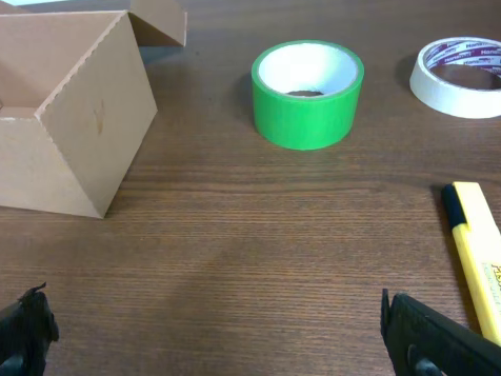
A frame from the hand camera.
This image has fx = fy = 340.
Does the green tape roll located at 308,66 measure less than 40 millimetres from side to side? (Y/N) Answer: N
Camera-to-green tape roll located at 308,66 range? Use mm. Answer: 318 millimetres
